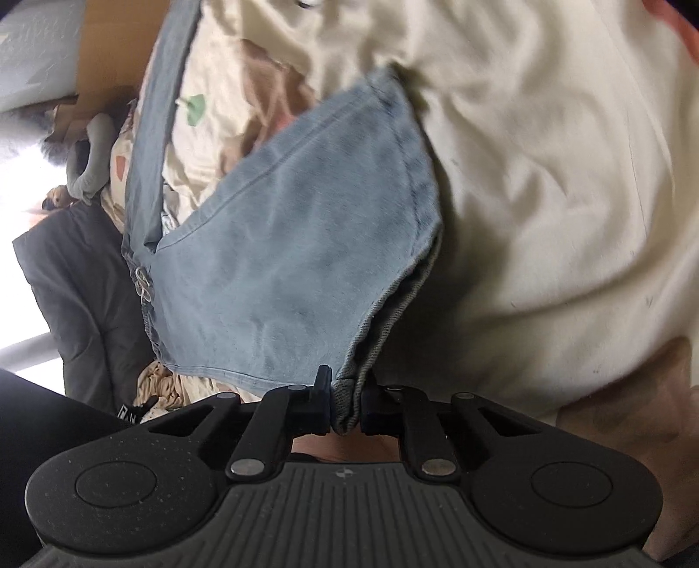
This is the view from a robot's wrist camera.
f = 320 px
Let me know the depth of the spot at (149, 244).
24.9 inches
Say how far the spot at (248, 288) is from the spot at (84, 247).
36.7 inches
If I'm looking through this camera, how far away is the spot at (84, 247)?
32.5 inches
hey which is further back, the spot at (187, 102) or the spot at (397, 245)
The spot at (187, 102)
